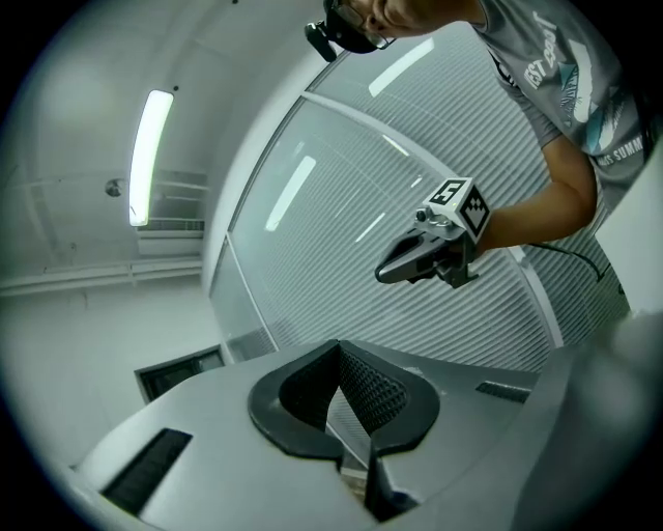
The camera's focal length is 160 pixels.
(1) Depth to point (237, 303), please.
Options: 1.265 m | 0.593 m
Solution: 1.265 m
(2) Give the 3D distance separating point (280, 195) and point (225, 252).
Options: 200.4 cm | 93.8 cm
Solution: 93.8 cm
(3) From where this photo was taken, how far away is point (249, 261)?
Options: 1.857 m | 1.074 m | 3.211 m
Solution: 1.074 m
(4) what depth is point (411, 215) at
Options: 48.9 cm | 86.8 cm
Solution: 48.9 cm
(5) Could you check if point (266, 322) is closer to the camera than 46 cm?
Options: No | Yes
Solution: No
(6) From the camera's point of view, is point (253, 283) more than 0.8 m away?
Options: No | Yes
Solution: Yes
